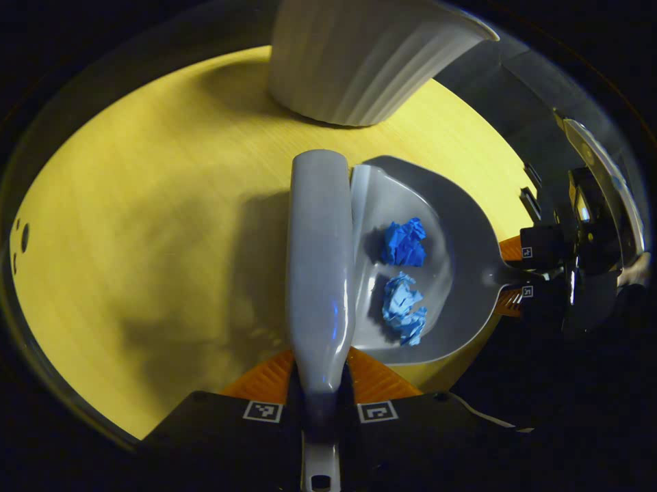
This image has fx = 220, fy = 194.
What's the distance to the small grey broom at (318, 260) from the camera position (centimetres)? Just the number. 11.1
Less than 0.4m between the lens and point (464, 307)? Yep.
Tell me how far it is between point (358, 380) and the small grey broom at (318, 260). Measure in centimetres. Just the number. 7.6
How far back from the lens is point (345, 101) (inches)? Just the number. 6.5
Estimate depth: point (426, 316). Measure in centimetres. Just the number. 20.4
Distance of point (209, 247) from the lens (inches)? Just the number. 6.6
